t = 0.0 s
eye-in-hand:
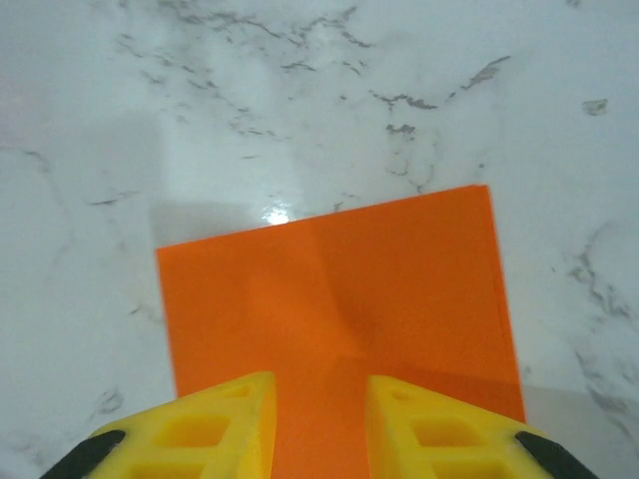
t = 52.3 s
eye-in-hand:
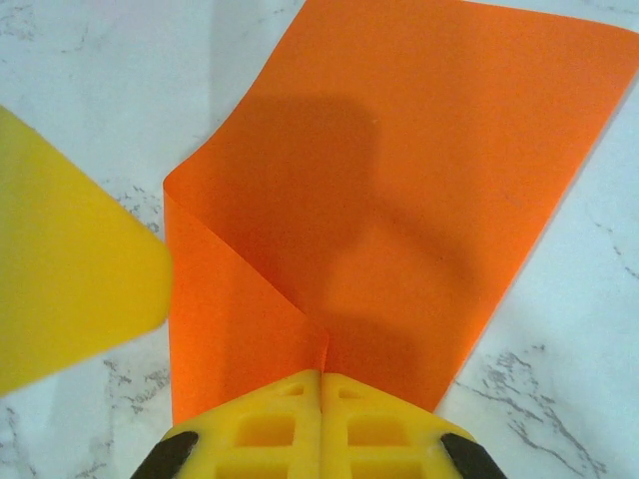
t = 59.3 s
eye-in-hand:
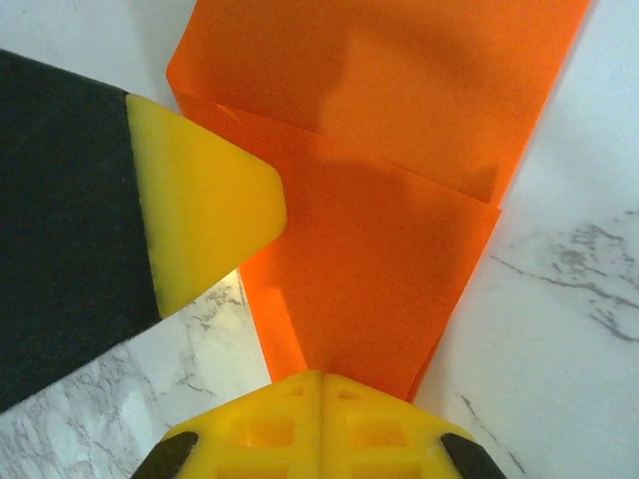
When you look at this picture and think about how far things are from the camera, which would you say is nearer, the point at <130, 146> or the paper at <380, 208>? the point at <130, 146>
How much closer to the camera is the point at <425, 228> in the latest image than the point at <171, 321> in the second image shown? 0.037 m
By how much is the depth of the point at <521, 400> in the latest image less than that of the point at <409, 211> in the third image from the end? 0.023 m
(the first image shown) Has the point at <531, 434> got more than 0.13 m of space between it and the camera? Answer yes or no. no
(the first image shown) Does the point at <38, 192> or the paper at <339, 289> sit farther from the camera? the point at <38, 192>
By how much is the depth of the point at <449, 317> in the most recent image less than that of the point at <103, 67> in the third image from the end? 0.058 m
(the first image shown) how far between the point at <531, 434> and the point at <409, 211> 0.051 m
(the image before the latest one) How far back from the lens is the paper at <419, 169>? 0.103 m
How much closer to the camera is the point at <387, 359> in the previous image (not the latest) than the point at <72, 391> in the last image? 0.081 m
